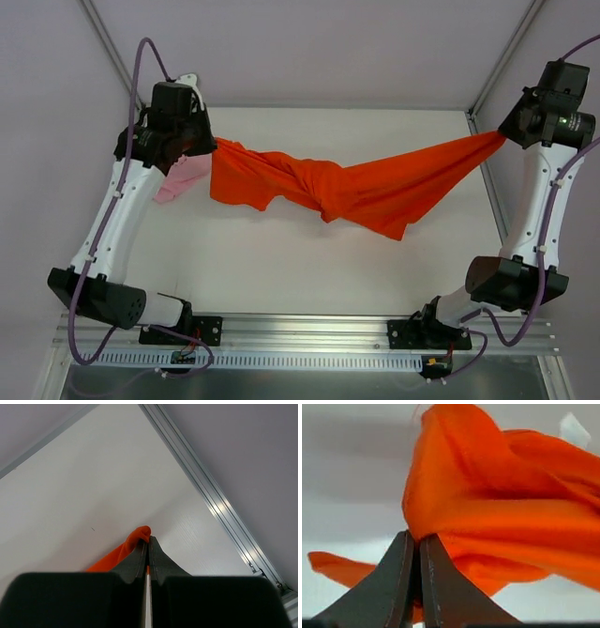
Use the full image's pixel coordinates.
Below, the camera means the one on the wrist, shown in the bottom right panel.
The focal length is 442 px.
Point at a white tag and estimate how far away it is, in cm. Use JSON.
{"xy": [575, 429], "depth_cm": 46.1}
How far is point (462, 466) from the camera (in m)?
0.181
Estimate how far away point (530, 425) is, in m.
0.452
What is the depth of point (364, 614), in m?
0.079
